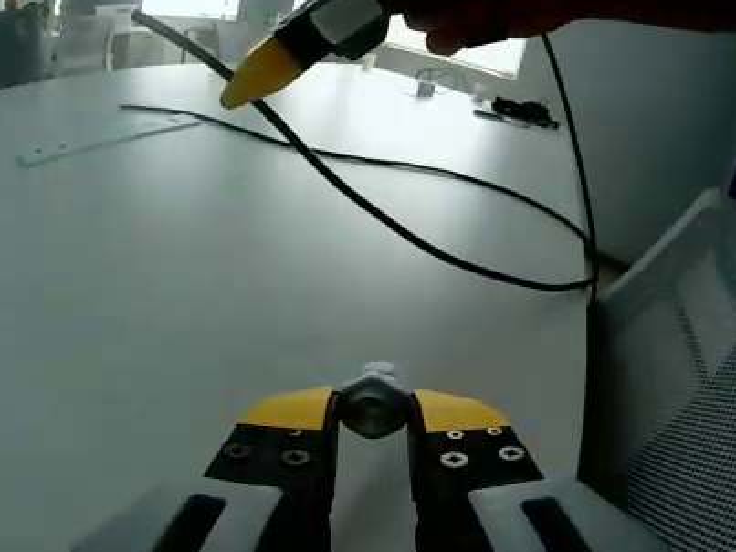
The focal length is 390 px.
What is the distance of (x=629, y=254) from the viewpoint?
6.977ft

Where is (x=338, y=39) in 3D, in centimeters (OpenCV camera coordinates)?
(-1.4, -11.0, 15.6)

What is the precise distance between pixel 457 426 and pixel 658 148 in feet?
8.285

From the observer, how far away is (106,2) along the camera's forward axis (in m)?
3.611

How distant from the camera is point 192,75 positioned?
87.7 cm

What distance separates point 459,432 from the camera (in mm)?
90

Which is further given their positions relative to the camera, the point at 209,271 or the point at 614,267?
the point at 614,267

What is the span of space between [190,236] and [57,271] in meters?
0.115

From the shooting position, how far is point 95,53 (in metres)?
2.132

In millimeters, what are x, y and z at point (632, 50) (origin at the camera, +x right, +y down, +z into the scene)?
(1582, -1259, 1590)

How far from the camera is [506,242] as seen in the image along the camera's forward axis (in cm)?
40.4

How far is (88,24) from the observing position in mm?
1945

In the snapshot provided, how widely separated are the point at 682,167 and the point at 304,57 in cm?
254.4

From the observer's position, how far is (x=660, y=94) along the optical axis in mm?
1614

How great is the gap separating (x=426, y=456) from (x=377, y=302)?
19.6 centimetres

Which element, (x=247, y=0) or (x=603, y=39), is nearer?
(x=603, y=39)

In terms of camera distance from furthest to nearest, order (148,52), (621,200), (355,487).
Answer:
1. (148,52)
2. (621,200)
3. (355,487)

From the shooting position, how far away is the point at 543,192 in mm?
600

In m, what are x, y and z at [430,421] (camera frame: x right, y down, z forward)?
(0.016, 0.039, 0.098)

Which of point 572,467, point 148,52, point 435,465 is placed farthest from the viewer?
point 148,52

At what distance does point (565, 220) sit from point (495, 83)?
2.102 meters

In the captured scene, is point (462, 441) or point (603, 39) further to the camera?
point (603, 39)

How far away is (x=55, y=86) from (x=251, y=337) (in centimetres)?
88.9
